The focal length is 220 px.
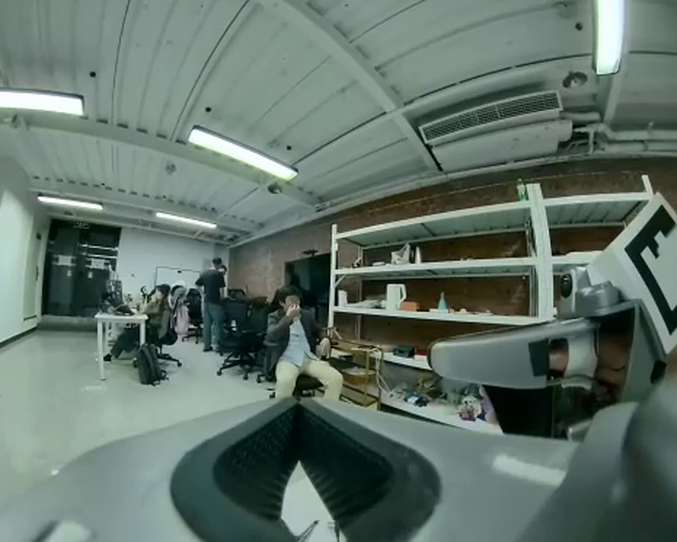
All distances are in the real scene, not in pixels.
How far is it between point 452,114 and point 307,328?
7.359 feet

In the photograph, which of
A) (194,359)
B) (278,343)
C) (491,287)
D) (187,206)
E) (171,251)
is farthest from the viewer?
(171,251)

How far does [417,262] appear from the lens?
2.059 m

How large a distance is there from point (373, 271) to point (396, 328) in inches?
32.67

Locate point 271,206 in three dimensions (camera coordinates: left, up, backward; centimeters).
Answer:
(124.8, 126.4, -400.6)

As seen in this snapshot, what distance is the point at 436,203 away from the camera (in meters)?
2.481

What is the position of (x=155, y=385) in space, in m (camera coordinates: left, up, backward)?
(1.913, -1.220, -1.643)

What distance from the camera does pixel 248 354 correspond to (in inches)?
111.58

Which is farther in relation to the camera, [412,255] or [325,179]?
[325,179]

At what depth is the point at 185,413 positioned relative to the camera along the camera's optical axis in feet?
4.428

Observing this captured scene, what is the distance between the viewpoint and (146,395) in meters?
1.406

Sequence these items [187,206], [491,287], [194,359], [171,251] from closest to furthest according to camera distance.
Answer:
[491,287], [194,359], [187,206], [171,251]

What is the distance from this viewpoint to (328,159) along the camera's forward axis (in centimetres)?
264.8

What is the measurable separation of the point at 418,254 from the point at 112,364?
3.844 metres

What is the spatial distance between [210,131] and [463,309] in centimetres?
256.6

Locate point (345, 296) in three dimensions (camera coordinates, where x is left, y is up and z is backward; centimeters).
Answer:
(-8.3, -27.6, -238.8)

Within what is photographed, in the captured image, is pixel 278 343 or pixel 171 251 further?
pixel 171 251

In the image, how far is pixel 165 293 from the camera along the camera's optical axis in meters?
2.299

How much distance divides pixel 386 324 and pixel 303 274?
1346 millimetres

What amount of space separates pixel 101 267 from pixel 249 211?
3.644 meters

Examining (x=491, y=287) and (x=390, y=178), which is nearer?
(x=491, y=287)

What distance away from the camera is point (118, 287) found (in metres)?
1.634

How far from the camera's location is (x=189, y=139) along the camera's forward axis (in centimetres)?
152.2
